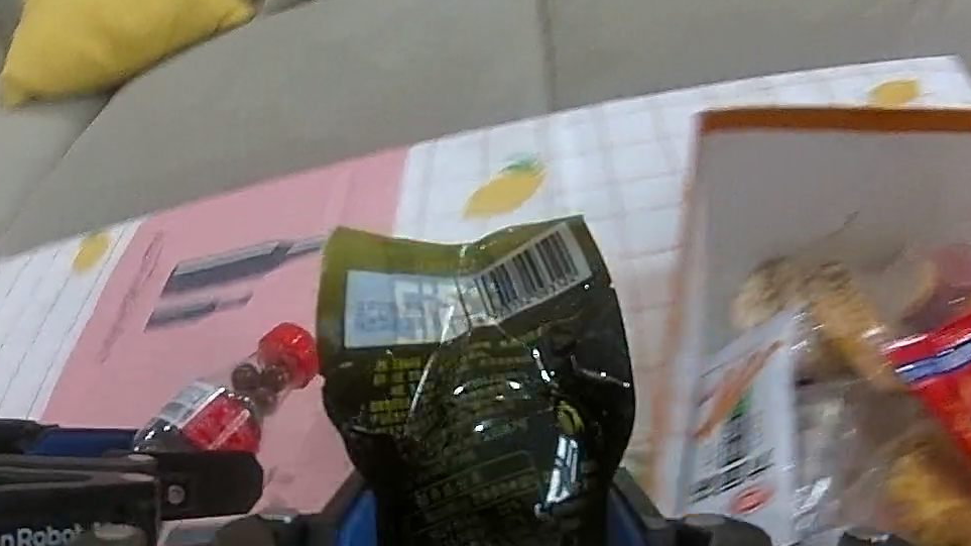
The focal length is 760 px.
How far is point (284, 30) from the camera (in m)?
0.954
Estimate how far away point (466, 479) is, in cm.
12.3
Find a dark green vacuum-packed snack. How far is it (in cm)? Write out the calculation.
Pixel: (480, 374)
Endpoints: (348, 452), (632, 419)
Apparent size = sqrt((632 - 348)^2 + (452 - 419)^2) = 286 px
Actual size ≈ 5.0 cm
Distance from the camera = focal length * actual size / apparent size = 760 * 5.0 / 286 = 13.3 cm
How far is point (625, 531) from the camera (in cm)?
10.8
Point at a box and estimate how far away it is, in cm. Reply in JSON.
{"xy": [871, 183], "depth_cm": 38.2}
